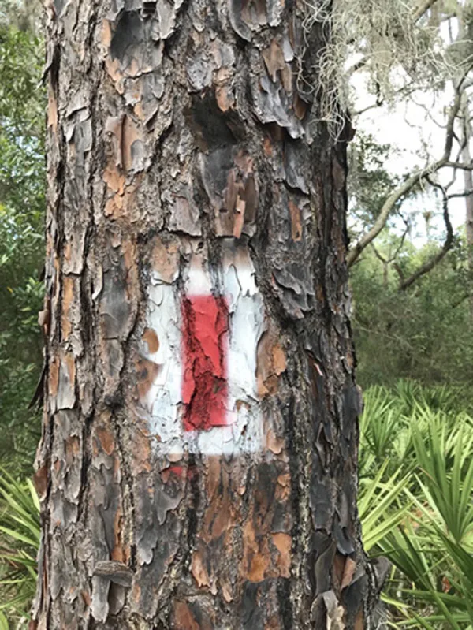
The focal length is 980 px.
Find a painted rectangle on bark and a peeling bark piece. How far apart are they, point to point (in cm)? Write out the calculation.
Painted rectangle on bark: pixel (205, 360), depth ≈ 105.6 cm
Peeling bark piece: pixel (114, 572), depth ≈ 105.4 cm
Gap in the image plane ≈ 24.8 cm
Depth gap = 105.6 - 105.4 = 0.2 cm
Total distance = √(gap in the image plane² + depth gap²) = √(24.8² + 0.2²) = 24.8 cm
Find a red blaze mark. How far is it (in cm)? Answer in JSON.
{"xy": [205, 361], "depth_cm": 105.6}
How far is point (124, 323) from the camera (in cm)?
106.0
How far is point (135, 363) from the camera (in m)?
1.059
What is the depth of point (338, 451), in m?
1.139
